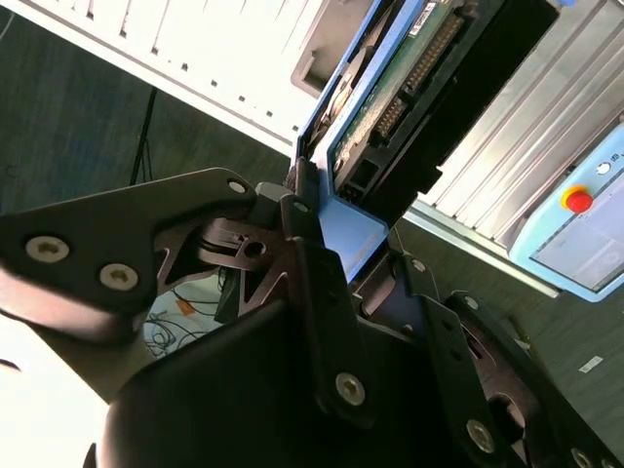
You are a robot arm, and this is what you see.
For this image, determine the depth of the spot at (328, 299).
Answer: 86 millimeters.
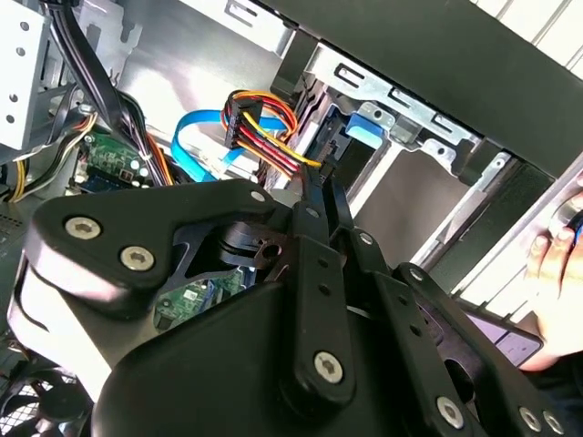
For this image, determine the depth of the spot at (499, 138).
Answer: 150 millimeters.
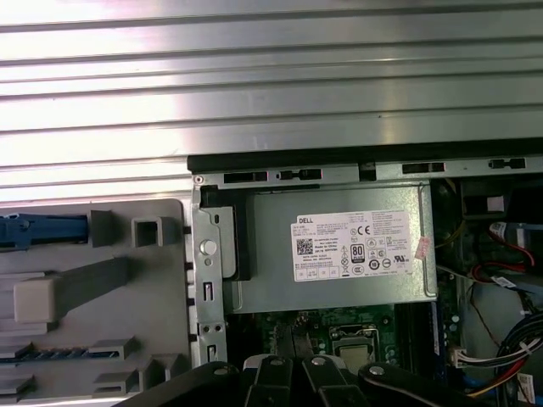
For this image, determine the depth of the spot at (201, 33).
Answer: 378 millimeters.
